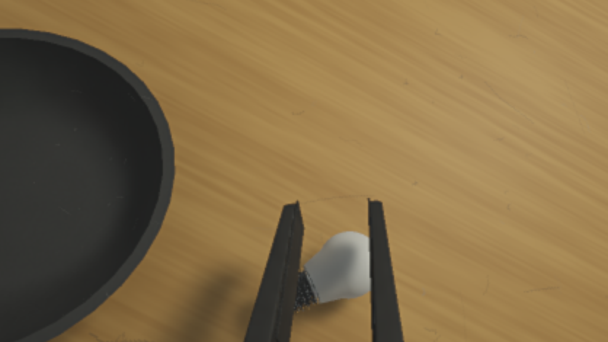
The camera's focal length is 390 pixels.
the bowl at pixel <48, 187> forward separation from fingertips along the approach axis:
11 millimeters.
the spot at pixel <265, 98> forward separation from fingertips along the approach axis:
51 millimeters.
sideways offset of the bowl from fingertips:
Left by 84 millimeters.
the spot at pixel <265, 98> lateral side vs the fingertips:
Left.
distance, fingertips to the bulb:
18 millimeters.
